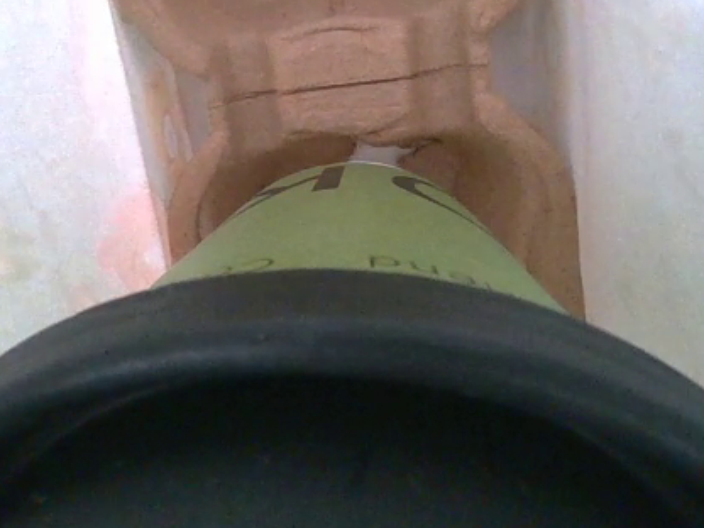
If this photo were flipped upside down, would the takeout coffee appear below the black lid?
yes

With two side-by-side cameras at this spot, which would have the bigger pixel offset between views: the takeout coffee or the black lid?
the black lid

